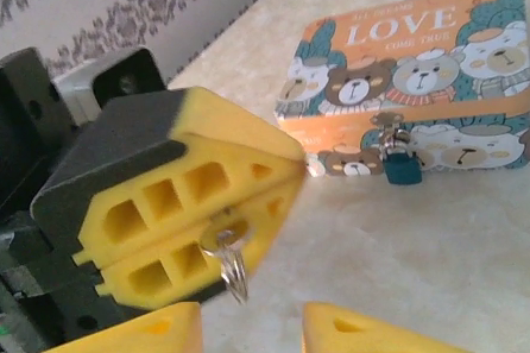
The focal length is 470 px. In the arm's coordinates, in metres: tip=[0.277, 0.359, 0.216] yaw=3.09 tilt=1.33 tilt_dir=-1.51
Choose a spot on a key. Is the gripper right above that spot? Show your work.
Key: at (224, 245)
Where the gripper would land: below the image
Gap right in the image ≈ -0.014 m
Gap up in the image ≈ 0.030 m
Image right, in the arm's axes = (cos(yaw), sin(yaw)) = (cos(3.09), sin(3.09)) = (-0.999, 0.052)
Image up, in the arm's axes = (-sin(yaw), cos(yaw)) = (-0.052, -0.999)
Move = gap right · image right + gap up · image up = -0.014 · (-0.999, 0.052) + 0.030 · (-0.052, -0.999) = (0.012, -0.031) m
Goal = tip + move = (0.277, 0.359) + (0.012, -0.031) = (0.289, 0.328) m
Distance to move = √(0.012² + (-0.031)²) = 0.033 m
Lined up (within 0.02 m)? 0.033 ≥ 0.02, so no
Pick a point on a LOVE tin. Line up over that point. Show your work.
LOVE tin: at (428, 62)
Where the gripper would land: below the image
Gap right in the image ≈ 0.078 m
Gap up in the image ≈ 0.237 m
Image right, in the arm's axes = (cos(yaw), sin(yaw)) = (cos(3.09), sin(3.09)) = (-0.999, 0.052)
Image up, in the arm's axes = (-sin(yaw), cos(yaw)) = (-0.052, -0.999)
Move = gap right · image right + gap up · image up = 0.078 · (-0.999, 0.052) + 0.237 · (-0.052, -0.999) = (-0.090, -0.233) m
Goal = tip + move = (0.277, 0.359) + (-0.090, -0.233) = (0.187, 0.126) m
Distance to move = √((-0.090)² + (-0.233)²) = 0.250 m
Lined up before the move (within 0.02 m)? 0.250 ≥ 0.02, so no
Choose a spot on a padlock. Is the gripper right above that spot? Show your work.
Padlock: at (399, 165)
Where the gripper would land: below the image
Gap right in the image ≈ 0.036 m
Gap up in the image ≈ 0.201 m
Image right, in the arm's axes = (cos(yaw), sin(yaw)) = (cos(3.09), sin(3.09)) = (-0.999, 0.052)
Image up, in the arm's axes = (-sin(yaw), cos(yaw)) = (-0.052, -0.999)
Move = gap right · image right + gap up · image up = 0.036 · (-0.999, 0.052) + 0.201 · (-0.052, -0.999) = (-0.046, -0.199) m
Goal = tip + move = (0.277, 0.359) + (-0.046, -0.199) = (0.231, 0.160) m
Distance to move = √((-0.046)² + (-0.199)²) = 0.204 m
Lined up (within 0.02 m)? 0.204 ≥ 0.02, so no
